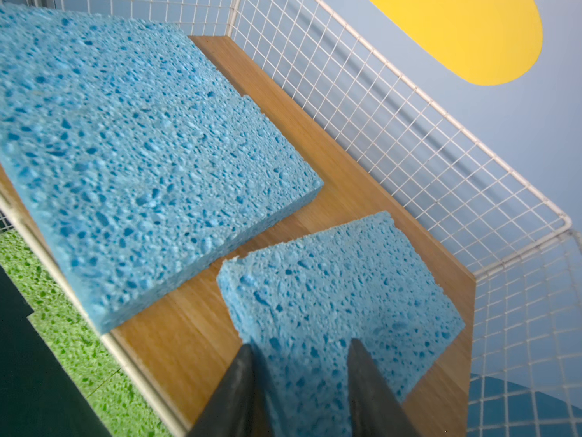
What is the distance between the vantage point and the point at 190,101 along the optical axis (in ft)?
0.477

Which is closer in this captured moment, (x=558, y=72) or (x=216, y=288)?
(x=216, y=288)

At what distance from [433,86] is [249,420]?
30.2cm

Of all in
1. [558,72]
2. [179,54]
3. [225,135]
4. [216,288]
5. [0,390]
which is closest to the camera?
[216,288]

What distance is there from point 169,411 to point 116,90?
130mm

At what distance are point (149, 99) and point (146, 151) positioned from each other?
1.39 inches

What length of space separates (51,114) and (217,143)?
6.5 centimetres

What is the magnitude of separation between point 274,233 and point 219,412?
85 mm

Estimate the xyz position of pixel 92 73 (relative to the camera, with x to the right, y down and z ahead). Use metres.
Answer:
(-0.095, -0.065, 0.123)

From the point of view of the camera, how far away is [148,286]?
0.088 m

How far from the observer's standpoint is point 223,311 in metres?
0.110

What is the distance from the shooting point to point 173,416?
8.9 cm

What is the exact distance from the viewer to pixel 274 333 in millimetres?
89

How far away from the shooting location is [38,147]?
0.312ft

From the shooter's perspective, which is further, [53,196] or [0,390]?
[0,390]

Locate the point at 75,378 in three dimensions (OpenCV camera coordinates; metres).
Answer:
(-0.150, 0.104, 0.190)

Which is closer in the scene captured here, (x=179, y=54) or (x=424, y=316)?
(x=424, y=316)

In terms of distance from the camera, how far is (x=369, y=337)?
105 mm

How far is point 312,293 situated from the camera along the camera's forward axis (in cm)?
10.3

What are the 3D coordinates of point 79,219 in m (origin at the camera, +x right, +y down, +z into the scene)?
(-0.070, 0.000, 0.089)

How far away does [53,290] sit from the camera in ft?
0.693

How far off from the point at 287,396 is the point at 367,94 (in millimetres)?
302

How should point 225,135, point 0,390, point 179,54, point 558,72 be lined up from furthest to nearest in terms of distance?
point 0,390, point 558,72, point 179,54, point 225,135
